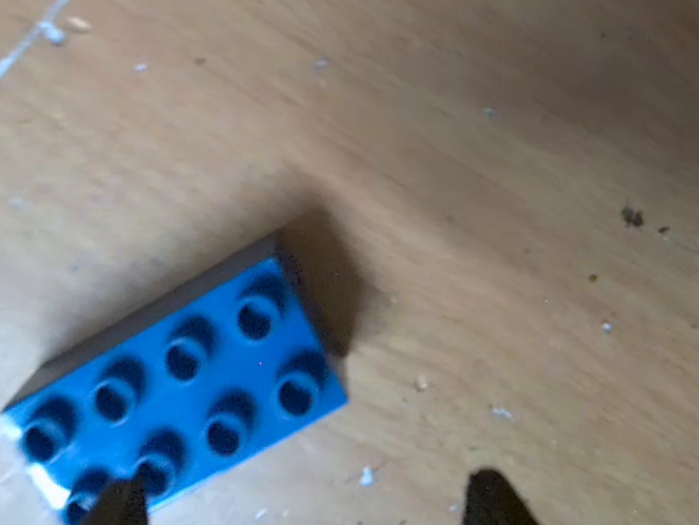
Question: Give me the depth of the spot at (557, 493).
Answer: 6.9 inches.

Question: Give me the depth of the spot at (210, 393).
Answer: 5.6 inches.

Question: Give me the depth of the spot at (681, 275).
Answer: 6.4 inches.

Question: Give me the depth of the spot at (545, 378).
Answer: 6.6 inches.

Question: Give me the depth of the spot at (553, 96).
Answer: 5.9 inches.

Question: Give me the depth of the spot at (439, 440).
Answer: 6.7 inches.

